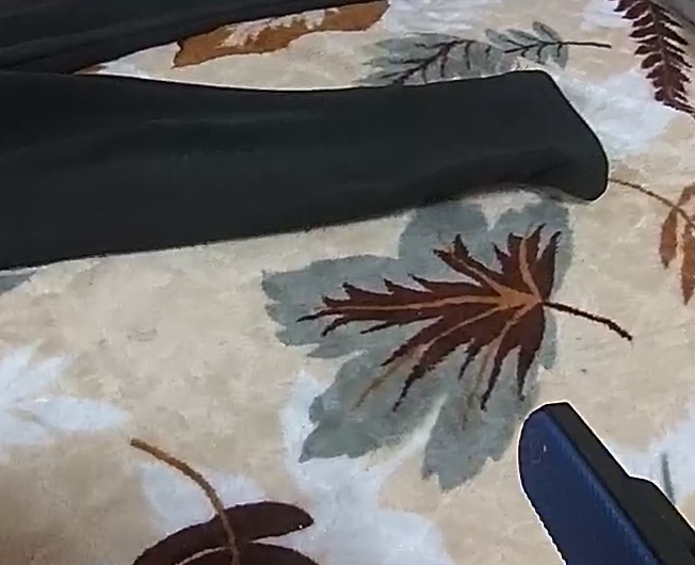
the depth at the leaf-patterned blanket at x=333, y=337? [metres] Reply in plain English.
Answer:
The leaf-patterned blanket at x=333, y=337 lies at roughly 0.253 m from the camera.
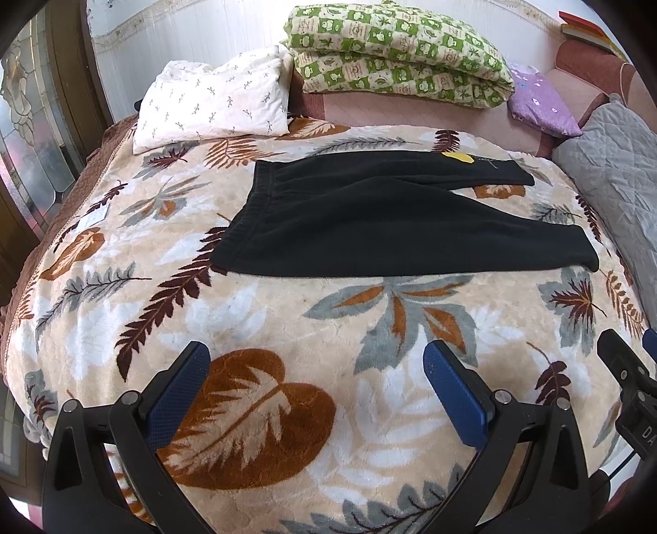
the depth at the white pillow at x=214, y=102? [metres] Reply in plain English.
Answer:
The white pillow at x=214, y=102 lies at roughly 0.411 m from the camera.
